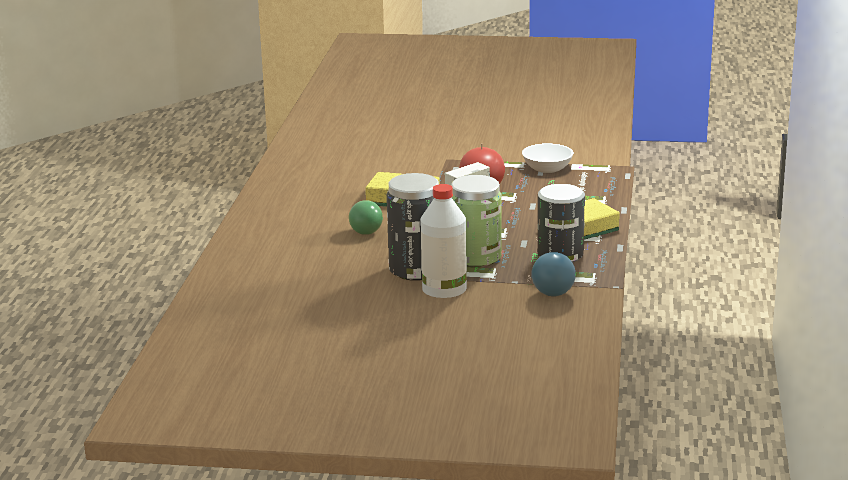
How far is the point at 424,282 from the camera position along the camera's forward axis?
2.443 meters

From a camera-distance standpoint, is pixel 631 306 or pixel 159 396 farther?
pixel 631 306

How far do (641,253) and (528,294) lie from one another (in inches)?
77.46

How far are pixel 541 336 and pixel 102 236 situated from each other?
2477mm

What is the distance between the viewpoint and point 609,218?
2629 mm

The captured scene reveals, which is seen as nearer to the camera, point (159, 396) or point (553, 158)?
point (159, 396)

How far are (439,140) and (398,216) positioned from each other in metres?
0.627

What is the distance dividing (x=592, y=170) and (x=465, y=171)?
0.339m

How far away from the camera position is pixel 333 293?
2.457m

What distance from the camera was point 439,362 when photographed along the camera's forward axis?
224.9 cm

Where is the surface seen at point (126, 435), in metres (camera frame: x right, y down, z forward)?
(-0.388, 0.255, 2.086)

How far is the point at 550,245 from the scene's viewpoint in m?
2.524

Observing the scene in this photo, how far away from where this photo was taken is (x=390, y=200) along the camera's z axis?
8.041 ft

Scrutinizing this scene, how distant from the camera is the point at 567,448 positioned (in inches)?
80.11

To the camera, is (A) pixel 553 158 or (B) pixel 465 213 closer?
(B) pixel 465 213

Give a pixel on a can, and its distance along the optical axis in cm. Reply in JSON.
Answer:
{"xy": [561, 221], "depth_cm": 250.1}

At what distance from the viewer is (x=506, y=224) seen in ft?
8.799

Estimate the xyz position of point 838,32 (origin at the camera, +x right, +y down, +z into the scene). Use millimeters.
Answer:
(721, -361, 2787)
